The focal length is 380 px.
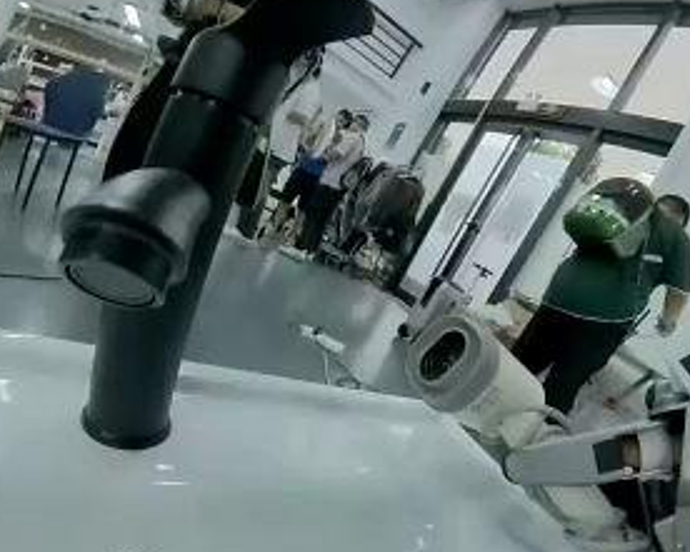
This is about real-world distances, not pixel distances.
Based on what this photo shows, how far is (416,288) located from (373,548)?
4269 millimetres

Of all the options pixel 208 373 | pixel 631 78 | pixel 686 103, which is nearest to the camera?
pixel 208 373

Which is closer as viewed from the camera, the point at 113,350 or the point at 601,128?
the point at 113,350

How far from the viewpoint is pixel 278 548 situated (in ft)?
0.493

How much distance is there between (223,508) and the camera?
0.527ft

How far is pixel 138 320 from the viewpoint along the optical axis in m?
0.159

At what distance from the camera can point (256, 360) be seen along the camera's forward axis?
1.411 m

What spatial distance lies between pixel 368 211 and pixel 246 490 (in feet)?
14.517

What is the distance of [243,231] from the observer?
3.502m

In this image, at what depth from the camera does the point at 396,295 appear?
14.764 feet

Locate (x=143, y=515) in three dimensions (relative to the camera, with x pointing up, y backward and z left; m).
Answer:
(-0.095, -0.139, 0.093)

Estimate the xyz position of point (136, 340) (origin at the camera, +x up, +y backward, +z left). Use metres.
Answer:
(-0.023, -0.160, 0.090)

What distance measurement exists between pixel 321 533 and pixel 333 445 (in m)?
0.076

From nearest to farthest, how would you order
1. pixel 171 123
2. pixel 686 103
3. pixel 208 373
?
pixel 171 123
pixel 208 373
pixel 686 103

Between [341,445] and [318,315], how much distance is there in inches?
82.06

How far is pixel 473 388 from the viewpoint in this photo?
0.737 feet

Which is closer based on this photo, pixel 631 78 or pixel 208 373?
pixel 208 373

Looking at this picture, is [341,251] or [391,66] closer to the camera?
[341,251]

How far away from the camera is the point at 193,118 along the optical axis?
0.145 metres

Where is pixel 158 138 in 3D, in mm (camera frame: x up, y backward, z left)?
(55, -149, 71)

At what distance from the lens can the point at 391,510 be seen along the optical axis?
0.202 metres

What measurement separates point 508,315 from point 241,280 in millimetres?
1759

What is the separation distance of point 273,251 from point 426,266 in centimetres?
172.5
